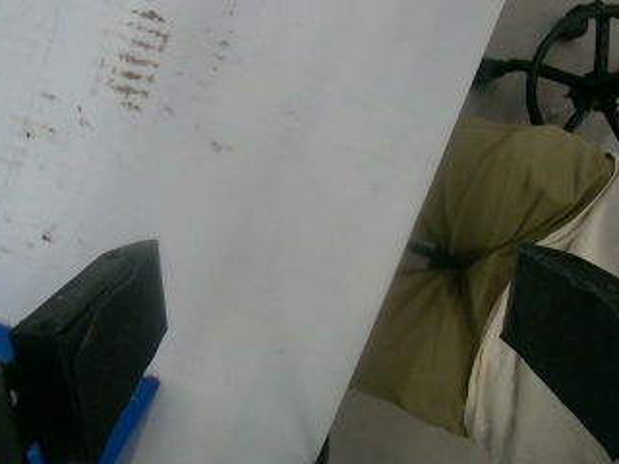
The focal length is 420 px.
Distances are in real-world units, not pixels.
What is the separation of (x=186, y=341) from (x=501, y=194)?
0.352 metres

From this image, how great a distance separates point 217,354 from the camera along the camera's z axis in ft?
1.063

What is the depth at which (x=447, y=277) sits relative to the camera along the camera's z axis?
20.62 inches

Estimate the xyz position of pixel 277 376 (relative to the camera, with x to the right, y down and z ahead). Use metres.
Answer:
(-0.026, 0.114, 0.330)

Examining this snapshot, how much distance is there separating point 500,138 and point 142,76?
14.03 inches

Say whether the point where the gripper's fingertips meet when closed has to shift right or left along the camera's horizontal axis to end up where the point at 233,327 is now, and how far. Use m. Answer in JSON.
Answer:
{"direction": "left", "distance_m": 0.064}

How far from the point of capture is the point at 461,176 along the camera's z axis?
18.23 inches

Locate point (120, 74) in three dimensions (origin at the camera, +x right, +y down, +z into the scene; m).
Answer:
(-0.138, -0.115, 0.299)

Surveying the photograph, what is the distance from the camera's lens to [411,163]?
32.8cm

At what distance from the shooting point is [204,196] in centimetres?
31.3

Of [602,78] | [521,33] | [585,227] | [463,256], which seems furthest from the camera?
[521,33]

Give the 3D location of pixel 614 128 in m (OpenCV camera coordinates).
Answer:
(0.644, -0.219, 0.910)

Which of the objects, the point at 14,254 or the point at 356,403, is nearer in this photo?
the point at 14,254

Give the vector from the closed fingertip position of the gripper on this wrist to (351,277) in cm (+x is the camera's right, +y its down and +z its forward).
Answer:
(2.7, 2.8, 21.6)

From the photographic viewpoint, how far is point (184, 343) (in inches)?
12.63

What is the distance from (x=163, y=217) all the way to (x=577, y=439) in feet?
1.302

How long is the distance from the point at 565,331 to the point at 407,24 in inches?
11.69

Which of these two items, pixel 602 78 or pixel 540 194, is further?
pixel 602 78

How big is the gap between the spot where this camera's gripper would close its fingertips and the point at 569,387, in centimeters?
5.9

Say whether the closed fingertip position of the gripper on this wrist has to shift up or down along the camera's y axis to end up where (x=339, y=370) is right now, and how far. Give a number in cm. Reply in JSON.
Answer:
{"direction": "down", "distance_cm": 10.2}

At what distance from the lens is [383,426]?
39.41 inches

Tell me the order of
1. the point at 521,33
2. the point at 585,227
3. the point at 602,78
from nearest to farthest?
the point at 585,227 < the point at 602,78 < the point at 521,33

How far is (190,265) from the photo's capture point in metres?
0.316

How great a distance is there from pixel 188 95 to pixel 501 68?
2.663 feet

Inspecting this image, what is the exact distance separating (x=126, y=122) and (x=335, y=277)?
19.5 cm

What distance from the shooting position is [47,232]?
0.304 metres

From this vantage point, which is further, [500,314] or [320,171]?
[500,314]
